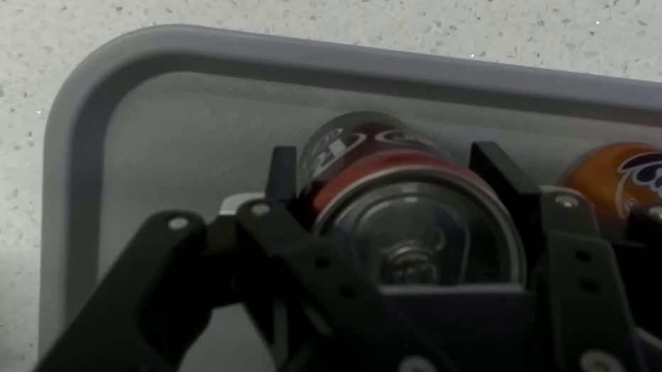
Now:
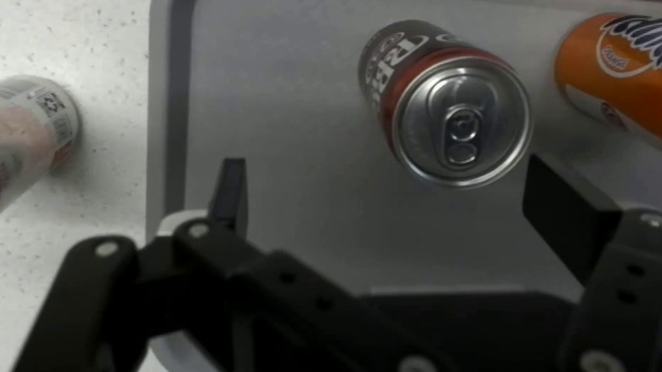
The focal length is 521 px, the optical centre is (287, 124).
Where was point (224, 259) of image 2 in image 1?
on the gripper
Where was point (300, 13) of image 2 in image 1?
[241, 138]
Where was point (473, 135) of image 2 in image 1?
hidden
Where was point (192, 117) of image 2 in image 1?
[103, 264]
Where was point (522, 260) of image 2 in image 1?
out of view
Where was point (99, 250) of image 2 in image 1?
on the gripper
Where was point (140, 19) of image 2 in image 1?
[39, 142]
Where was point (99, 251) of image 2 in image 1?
on the gripper
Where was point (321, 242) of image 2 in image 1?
out of view
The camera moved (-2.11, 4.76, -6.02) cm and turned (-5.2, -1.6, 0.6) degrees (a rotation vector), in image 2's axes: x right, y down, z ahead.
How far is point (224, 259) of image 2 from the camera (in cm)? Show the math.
In image 1: it moves with the camera, so can't triangulate
Depth by eye ≈ 10.4 cm
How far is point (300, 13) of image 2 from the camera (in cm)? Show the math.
In image 1: (241, 138)
Lens distortion: small
Corrected for the turn = (241, 138) rotated by (5.2, 1.6, -0.6) degrees = (255, 91)
Shift in y = 91 - 13 = 78 px
Pixels from centre = 91 - 124 = -33 px
Depth = (focal length * move down - pixels from centre * move ahead) / shift = (521 * 4.76 - (-33) * (-6.02)) / 78 = (2479.96 - 198.66) / 78 = 2281.3 / 78 = 29.2 cm
